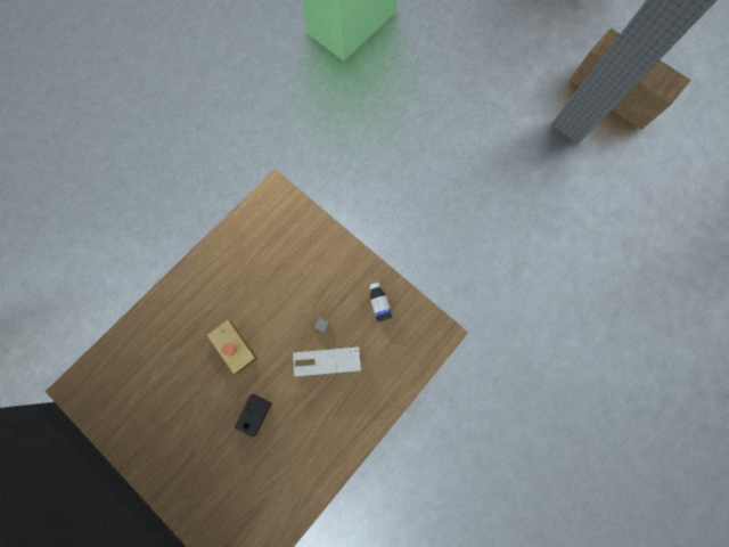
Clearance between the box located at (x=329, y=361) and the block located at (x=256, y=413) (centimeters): 10
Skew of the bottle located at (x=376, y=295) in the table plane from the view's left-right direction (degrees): 74
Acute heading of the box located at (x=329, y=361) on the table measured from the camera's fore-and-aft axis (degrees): 84
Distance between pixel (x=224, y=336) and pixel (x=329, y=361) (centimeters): 32
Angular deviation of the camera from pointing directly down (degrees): 13
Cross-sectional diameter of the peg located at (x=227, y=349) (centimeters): 4
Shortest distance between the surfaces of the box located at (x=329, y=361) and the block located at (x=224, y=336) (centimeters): 11
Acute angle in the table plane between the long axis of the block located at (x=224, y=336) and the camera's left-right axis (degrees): 52
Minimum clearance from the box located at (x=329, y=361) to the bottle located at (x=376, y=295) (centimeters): 9
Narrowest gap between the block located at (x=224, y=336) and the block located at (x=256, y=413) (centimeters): 8
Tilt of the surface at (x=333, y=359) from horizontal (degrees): 0
